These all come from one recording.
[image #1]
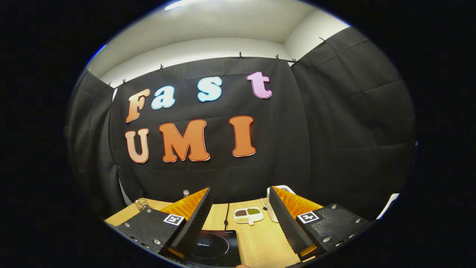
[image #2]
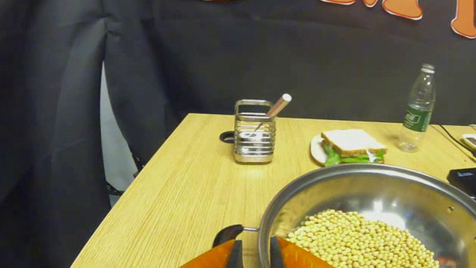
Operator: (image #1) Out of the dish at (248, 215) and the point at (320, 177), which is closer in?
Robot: The dish at (248, 215)
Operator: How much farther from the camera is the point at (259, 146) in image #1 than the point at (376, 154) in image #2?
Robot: 43.3 centimetres
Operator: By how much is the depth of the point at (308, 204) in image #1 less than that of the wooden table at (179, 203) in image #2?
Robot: 20.2 centimetres
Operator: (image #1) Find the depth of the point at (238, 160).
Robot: 78.6 centimetres
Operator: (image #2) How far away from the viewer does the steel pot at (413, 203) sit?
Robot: 20.6 centimetres
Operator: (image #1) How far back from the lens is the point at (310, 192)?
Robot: 80.7 centimetres
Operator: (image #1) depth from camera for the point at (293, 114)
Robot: 86.3 centimetres
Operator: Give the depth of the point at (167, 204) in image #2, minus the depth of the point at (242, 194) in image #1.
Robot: -49.4 centimetres
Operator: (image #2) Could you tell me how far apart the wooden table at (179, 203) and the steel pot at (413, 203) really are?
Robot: 27.8 centimetres
